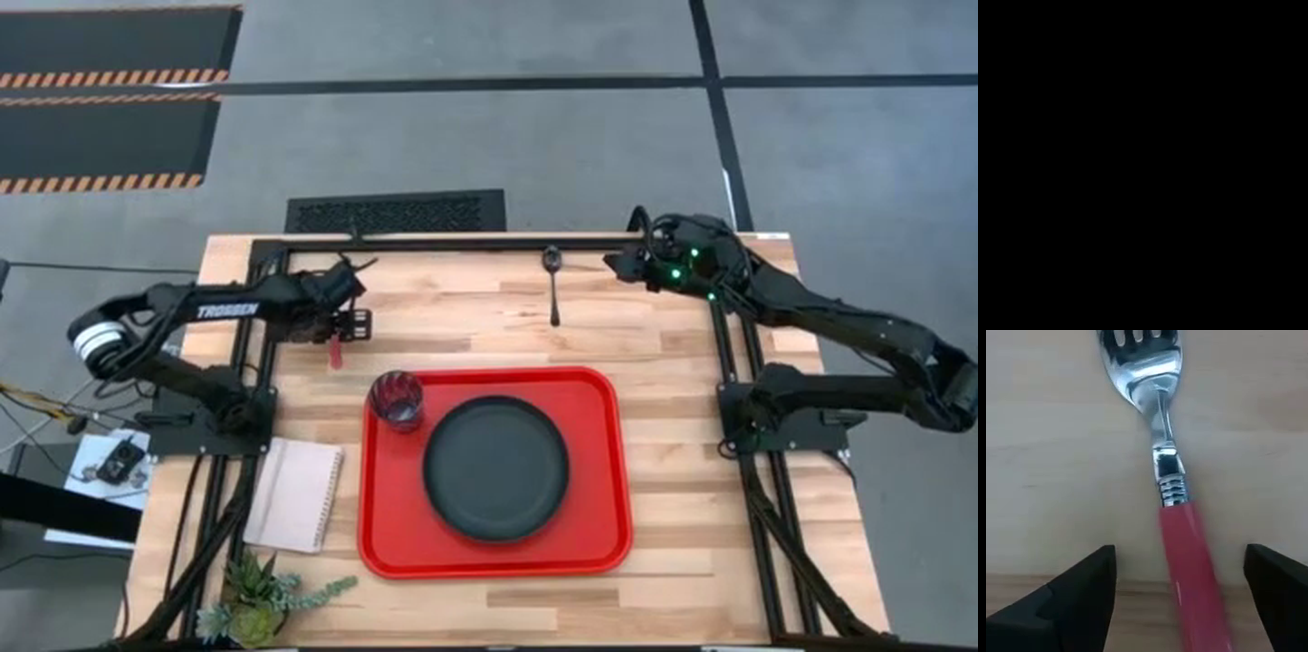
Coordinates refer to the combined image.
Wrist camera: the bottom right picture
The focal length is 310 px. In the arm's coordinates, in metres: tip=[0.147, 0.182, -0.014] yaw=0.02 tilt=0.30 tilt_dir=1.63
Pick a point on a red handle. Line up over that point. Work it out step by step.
Red handle: at (1190, 588)
Where the gripper would land: (1181, 559)
Offset right in the picture: about 0.002 m
Offset up in the picture: about -0.008 m
Picture right, in the arm's axes = (cos(yaw), sin(yaw)) = (cos(0.02), sin(0.02)) = (1.000, 0.020)
Picture up, in the arm's axes = (-sin(yaw), cos(yaw)) = (-0.020, 1.000)
Move = offset right * picture right + offset up * picture up = 0.002 * (1.000, 0.020) + (-0.008) * (-0.020, 1.000) = (0.002, -0.008) m
Target = tip + move = (0.147, 0.182) + (0.002, -0.008) = (0.149, 0.174) m
Length of the move = sqrt(0.002^2 + (-0.008)^2) = 0.008 m
Lined up before moving (within 0.02 m)? 0.008 < 0.02, so yes
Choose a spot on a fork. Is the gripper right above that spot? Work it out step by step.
Fork: at (1174, 512)
Where the gripper would land: (1181, 559)
Offset right in the picture: about -0.004 m
Offset up in the picture: about 0.017 m
Picture right, in the arm's axes = (cos(yaw), sin(yaw)) = (cos(0.02), sin(0.02)) = (1.000, 0.020)
Picture up, in the arm's axes = (-sin(yaw), cos(yaw)) = (-0.020, 1.000)
Move = offset right * picture right + offset up * picture up = -0.004 * (1.000, 0.020) + 0.017 * (-0.020, 1.000) = (-0.004, 0.017) m
Target = tip + move = (0.147, 0.182) + (-0.004, 0.017) = (0.143, 0.199) m
Length of the move = sqrt((-0.004)^2 + 0.017^2) = 0.017 m
Lined up (within 0.02 m)? 0.017 < 0.02, so yes
